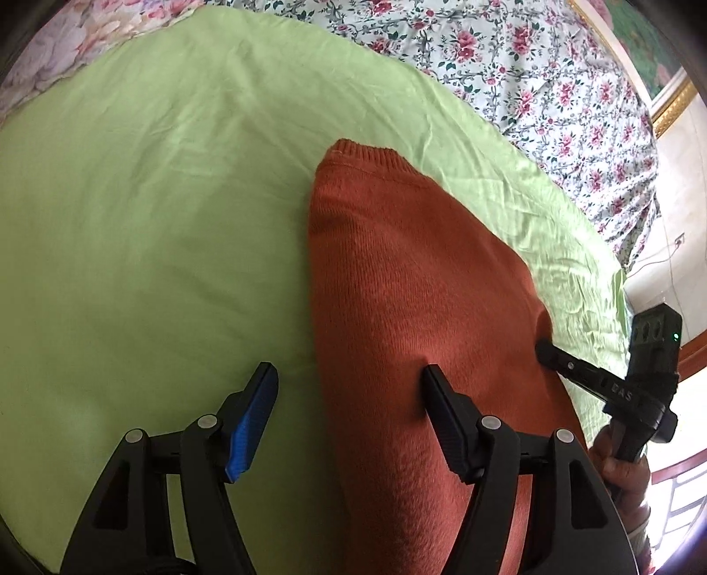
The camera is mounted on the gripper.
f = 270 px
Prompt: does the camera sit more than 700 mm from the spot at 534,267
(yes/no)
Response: No

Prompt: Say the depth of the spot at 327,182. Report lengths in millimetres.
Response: Estimated at 143 mm.

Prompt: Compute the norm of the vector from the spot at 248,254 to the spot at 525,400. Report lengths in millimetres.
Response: approx 202 mm

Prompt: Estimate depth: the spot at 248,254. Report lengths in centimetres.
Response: It's 13.6 cm away.

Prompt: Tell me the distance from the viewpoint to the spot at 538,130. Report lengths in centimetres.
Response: Roughly 34.1 cm.

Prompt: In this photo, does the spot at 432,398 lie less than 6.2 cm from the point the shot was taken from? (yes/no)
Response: No

